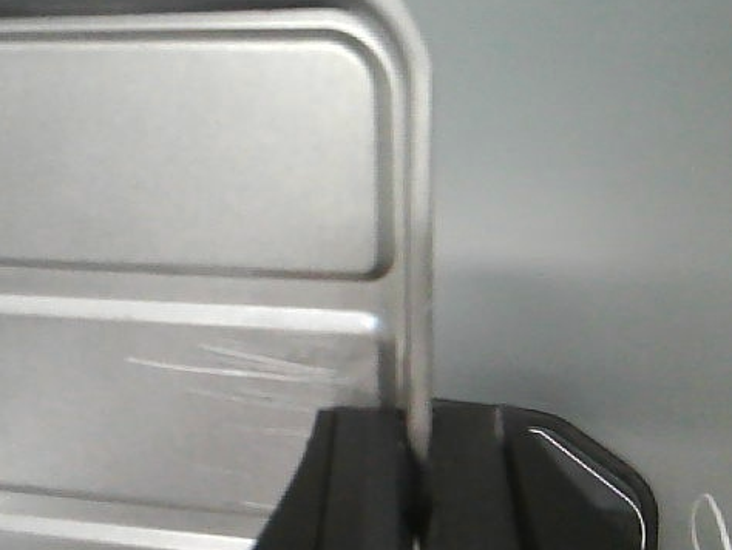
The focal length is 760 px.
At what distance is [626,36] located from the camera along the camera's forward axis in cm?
90.5

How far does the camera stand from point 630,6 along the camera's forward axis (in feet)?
2.96

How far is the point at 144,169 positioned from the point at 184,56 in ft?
0.06

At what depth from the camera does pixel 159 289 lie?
0.14 m

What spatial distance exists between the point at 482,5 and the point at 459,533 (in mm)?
924

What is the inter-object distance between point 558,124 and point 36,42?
2.782 feet

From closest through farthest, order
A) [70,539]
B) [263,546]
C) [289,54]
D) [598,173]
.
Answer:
[263,546]
[289,54]
[70,539]
[598,173]

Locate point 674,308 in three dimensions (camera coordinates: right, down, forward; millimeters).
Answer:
(366, 40, 898)

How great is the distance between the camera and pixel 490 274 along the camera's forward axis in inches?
38.18

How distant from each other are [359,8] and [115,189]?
0.165 feet

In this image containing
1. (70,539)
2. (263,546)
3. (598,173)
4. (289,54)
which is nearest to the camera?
(263,546)

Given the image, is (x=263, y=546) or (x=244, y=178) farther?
(x=244, y=178)

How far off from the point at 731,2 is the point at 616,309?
0.39 meters

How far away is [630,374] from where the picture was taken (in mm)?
905

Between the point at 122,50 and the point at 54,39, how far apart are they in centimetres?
1.3

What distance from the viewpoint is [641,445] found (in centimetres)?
93.6

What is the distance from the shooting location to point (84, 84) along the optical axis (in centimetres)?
13.1

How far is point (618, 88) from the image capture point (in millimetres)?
903

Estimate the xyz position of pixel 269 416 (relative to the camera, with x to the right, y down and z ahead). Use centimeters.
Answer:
(-1.7, 2.5, 13.9)

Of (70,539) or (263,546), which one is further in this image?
(70,539)

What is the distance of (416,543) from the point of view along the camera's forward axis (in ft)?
0.31

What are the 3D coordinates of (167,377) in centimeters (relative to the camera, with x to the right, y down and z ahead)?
(-3.4, 1.8, 13.4)
